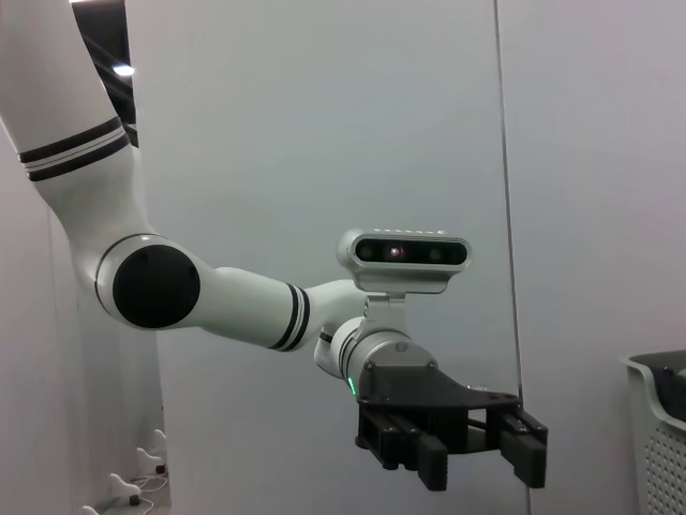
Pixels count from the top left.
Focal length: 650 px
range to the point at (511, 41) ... 0.672 m
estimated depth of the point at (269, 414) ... 0.721 m
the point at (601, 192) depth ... 0.675 m
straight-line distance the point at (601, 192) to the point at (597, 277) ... 0.088 m
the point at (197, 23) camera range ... 0.702 m
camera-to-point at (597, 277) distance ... 0.681 m
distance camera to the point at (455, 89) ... 0.679 m
